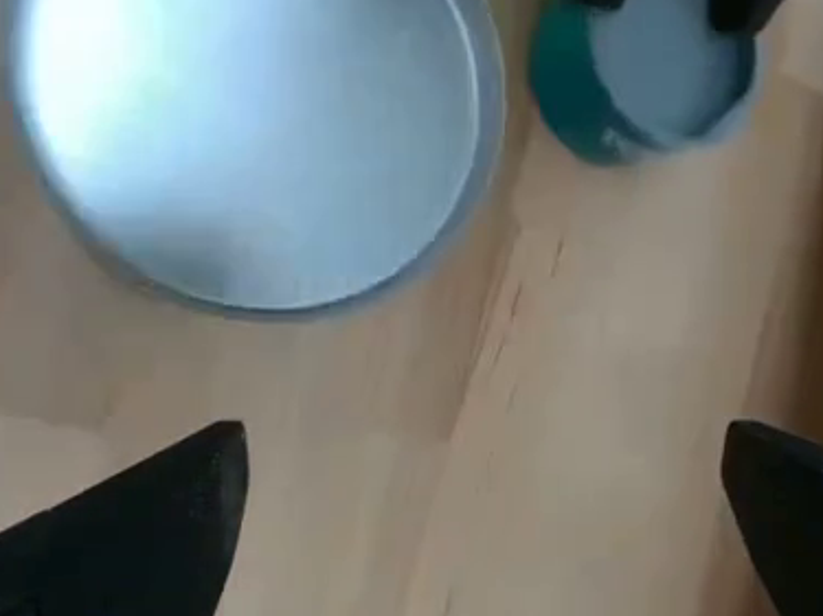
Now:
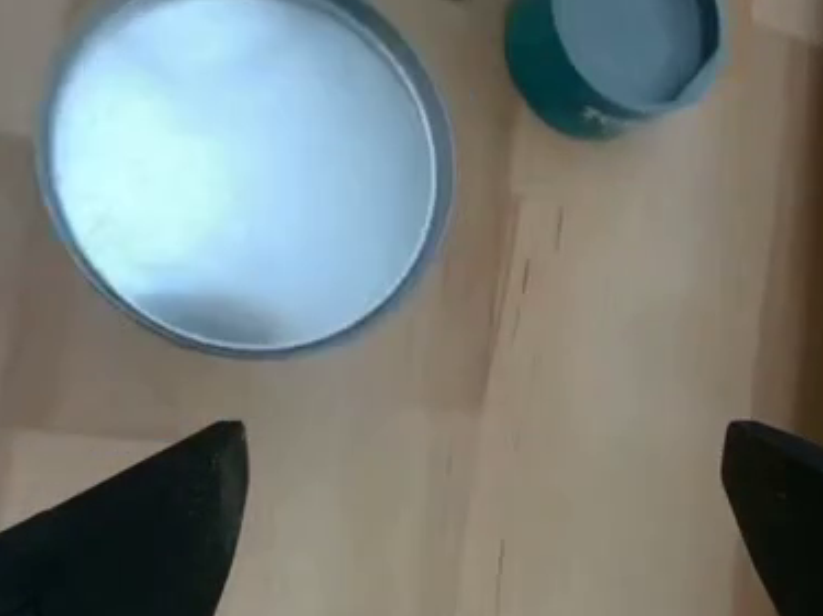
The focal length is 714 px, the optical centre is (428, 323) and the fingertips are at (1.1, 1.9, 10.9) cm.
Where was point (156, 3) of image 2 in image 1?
out of view
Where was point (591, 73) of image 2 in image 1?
[617, 92]
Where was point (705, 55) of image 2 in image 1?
[736, 96]
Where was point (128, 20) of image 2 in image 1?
out of view
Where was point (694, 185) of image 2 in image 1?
[703, 230]
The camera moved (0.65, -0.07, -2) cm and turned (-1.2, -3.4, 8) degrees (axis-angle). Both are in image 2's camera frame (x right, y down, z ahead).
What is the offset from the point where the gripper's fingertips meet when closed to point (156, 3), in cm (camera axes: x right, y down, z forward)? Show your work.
Same point in image 1: out of view, so can't triangulate
Depth by eye ≈ 11.9 cm
Right of the camera = (x − centre x) × depth / focal length = (156 − 428) × 11.9 / 714 = -4.5 cm
Down from the camera = (y − centre y) × depth / focal length = (3 − 323) × 11.9 / 714 = -5.3 cm
From the fingertips = (right, down, depth) − fingertips = (-4.5, -5.3, 11.9) − (1.1, 1.9, 10.9) = (-5.6, -7.2, 1.0) cm
Between the fingers? no
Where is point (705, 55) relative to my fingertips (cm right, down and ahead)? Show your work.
Same point in image 1: (736, 96)
Lens distortion: small
Without the rotation = (736, 96) rotated by (1.2, 3.4, -8) degrees = (753, 28)
Shift in x = 753 − 705 = 48 px
Pixels from centre = 753 − 428 = 325 px
Depth = (focal length × move right − pixels from centre × move ahead) / shift = (714 × 0.65 − 325 × (-2)) / 48 = (464.1 − (-650)) / 48 = 1114.1 / 48 = 23.2 cm
Right of the camera = (x − centre x) × depth / focal length = (705 − 428) × 23.2 / 714 = 9.0 cm
Down from the camera = (y − centre y) × depth / focal length = (55 − 323) × 23.2 / 714 = -8.7 cm
From the fingertips = (right, down, depth) − fingertips = (9.0, -8.7, 23.2) − (1.1, 1.9, 10.9) = (7.9, -10.6, 12.3) cm
Between the fingers? no
